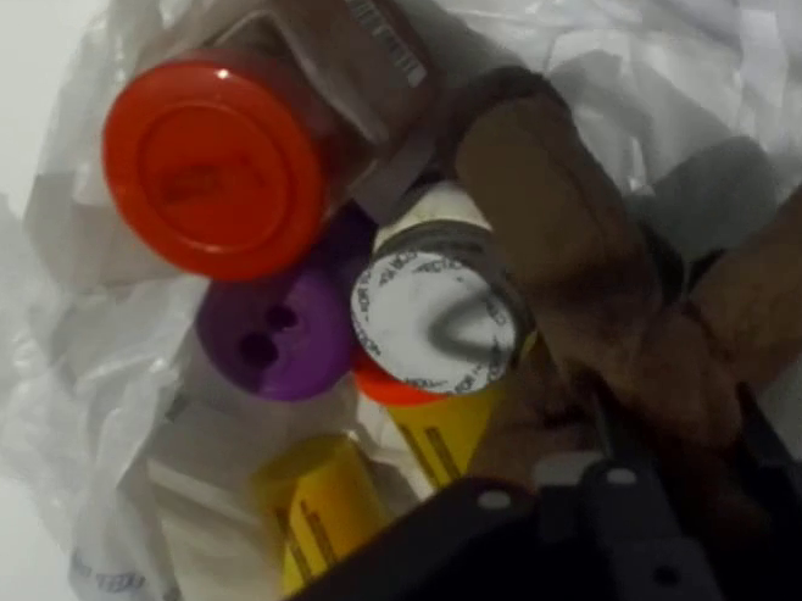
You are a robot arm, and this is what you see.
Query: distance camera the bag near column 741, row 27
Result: 237 mm
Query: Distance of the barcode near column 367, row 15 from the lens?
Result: 218 mm
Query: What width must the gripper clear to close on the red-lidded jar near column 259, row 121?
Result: 40 mm
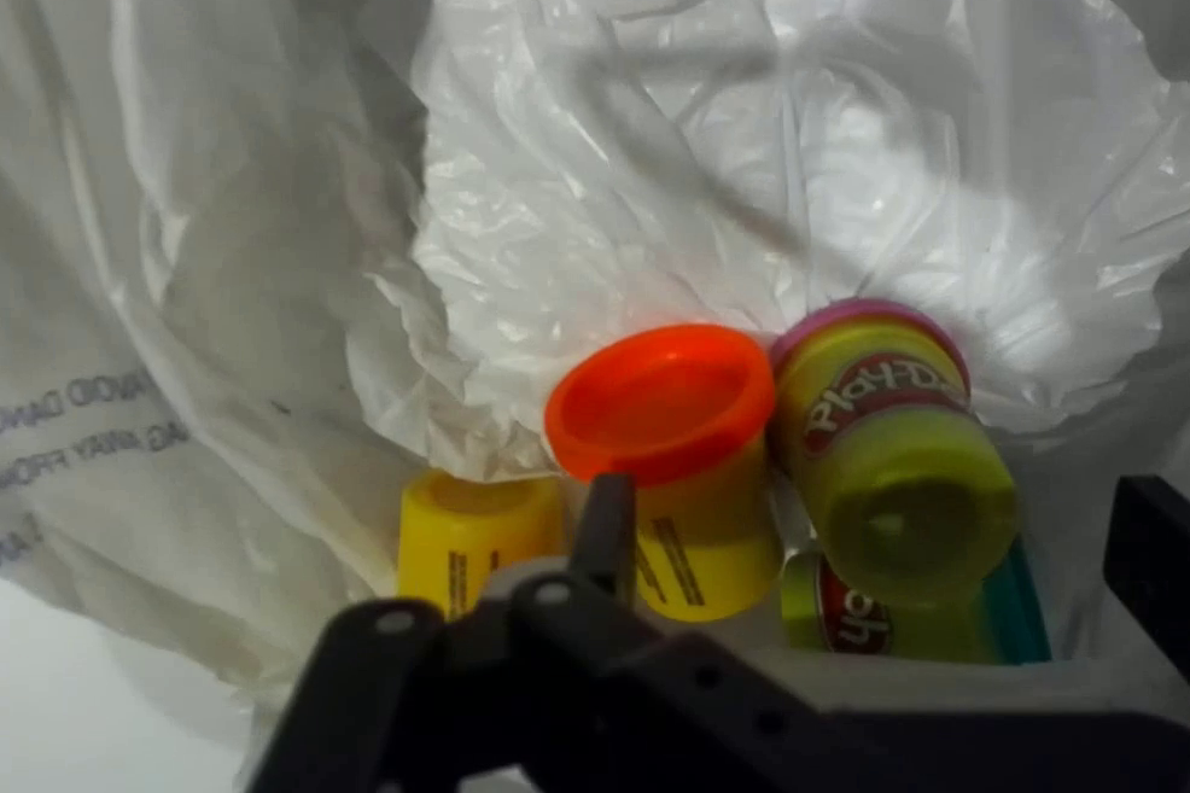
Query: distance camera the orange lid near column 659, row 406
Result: 192 mm
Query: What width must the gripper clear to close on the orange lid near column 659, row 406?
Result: 48 mm
